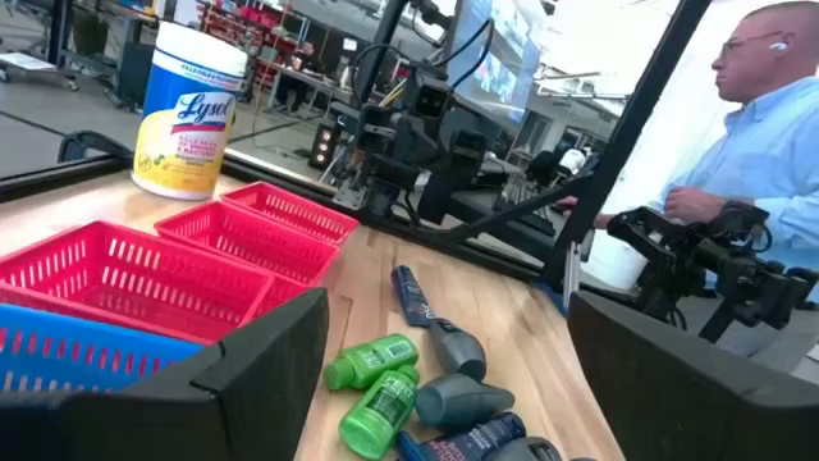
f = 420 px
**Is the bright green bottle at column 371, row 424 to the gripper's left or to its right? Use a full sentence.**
With respect to the fingers, the bright green bottle at column 371, row 424 is located on the left.

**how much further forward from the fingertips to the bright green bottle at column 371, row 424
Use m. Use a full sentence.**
The forward distance from the fingertips along the approach axis to the bright green bottle at column 371, row 424 is 0.115 m.

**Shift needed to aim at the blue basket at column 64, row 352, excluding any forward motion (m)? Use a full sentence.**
In the wrist camera view, aligning the jaws with the blue basket at column 64, row 352 takes a move of 0.207 m left and 0.087 m down.

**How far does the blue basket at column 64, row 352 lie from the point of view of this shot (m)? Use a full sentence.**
The estimated depth of the blue basket at column 64, row 352 from the camera is 0.231 m.

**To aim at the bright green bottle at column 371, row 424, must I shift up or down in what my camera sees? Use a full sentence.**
To be aimed dead at the bright green bottle at column 371, row 424, I should move in my camera view down.

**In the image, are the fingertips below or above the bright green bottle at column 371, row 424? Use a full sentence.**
The fingertips appear above the bright green bottle at column 371, row 424 in the image.

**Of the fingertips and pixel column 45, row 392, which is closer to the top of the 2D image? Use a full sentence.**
The fingertips are closer to the top edge than pixel column 45, row 392.

